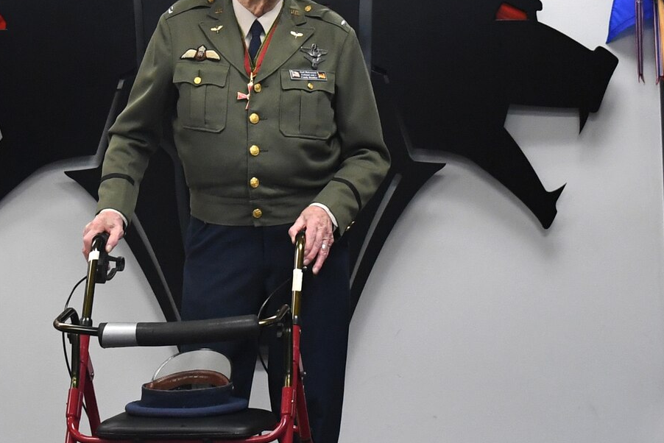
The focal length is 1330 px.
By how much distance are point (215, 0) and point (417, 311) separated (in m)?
1.63

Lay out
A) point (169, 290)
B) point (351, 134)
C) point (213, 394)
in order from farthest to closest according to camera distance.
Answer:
point (169, 290) > point (351, 134) > point (213, 394)

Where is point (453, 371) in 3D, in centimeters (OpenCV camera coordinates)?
(39, 47, 422)

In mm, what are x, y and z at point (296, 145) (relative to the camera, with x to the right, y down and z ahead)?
(-73, -156, 2716)

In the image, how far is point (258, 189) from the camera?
2.69m

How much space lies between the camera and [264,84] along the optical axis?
8.96 ft

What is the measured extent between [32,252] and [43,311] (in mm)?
187

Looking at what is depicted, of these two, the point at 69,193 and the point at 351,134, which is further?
the point at 69,193

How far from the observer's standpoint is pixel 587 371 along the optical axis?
4.25 m

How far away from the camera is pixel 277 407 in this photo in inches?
109

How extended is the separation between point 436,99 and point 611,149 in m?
0.59

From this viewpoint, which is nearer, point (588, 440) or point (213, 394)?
point (213, 394)

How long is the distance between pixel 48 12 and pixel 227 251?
5.64 feet

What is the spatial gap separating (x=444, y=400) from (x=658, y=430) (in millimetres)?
690

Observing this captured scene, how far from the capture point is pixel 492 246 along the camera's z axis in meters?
4.22

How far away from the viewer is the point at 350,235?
13.5 ft

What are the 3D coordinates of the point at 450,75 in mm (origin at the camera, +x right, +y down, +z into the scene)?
(372, -461, 4204)

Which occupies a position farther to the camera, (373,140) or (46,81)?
(46,81)

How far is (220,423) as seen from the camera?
229 cm

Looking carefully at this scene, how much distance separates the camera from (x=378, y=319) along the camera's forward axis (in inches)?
165

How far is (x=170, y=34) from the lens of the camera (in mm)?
2809

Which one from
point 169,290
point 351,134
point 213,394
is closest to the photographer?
point 213,394

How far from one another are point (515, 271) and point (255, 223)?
1.71m
